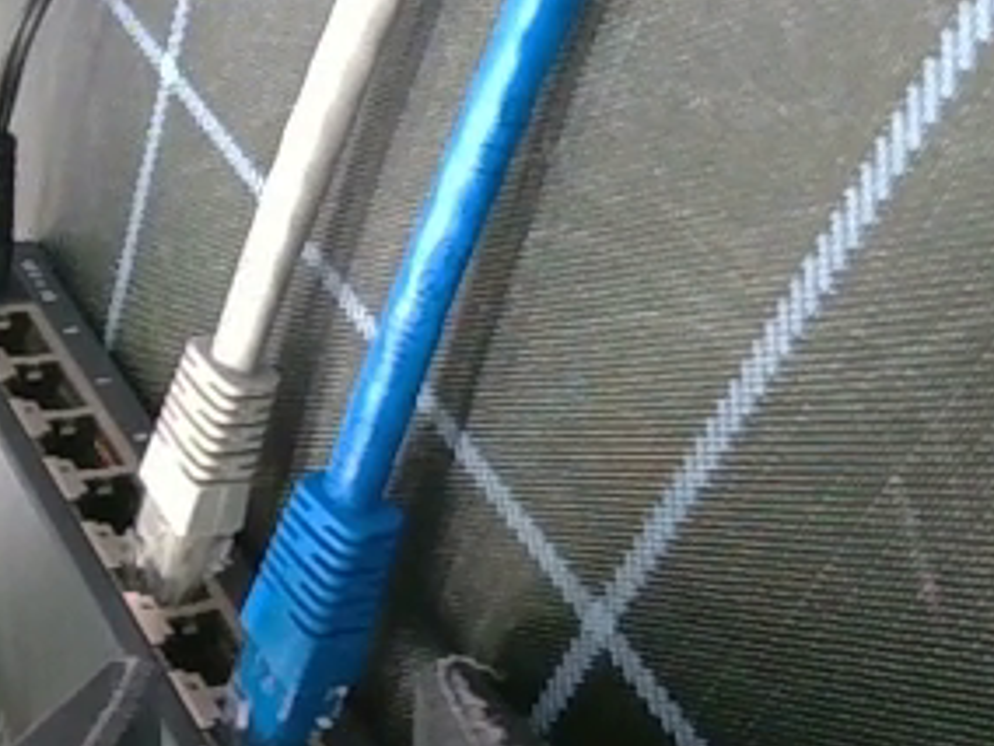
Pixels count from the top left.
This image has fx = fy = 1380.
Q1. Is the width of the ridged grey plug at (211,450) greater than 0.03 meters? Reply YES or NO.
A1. NO

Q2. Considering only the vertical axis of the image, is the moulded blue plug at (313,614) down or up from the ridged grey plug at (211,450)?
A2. down

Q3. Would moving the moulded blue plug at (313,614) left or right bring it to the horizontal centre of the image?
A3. right

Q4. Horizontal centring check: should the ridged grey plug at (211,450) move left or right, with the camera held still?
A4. right

